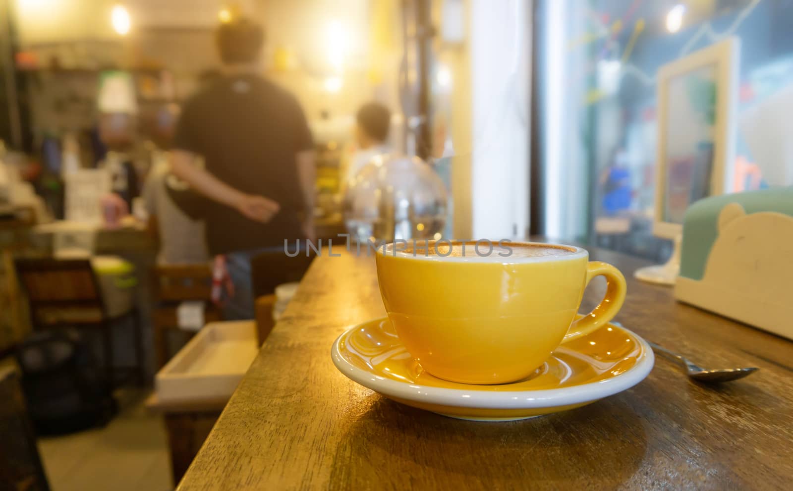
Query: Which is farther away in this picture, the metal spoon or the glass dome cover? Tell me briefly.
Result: Looks like the glass dome cover.
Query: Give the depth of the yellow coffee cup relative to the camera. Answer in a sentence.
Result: That's 11.0 inches.
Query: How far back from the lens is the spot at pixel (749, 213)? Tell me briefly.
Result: Estimated at 16.5 inches.
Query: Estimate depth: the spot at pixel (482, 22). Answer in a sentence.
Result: Its depth is about 45.7 inches.
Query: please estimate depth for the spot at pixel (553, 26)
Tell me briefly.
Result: 42.8 inches from the camera.
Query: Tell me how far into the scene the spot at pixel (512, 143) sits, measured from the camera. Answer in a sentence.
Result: The camera is 45.9 inches from the spot at pixel (512, 143).
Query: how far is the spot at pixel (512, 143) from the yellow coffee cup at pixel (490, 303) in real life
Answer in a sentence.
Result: That's roughly 36.7 inches.
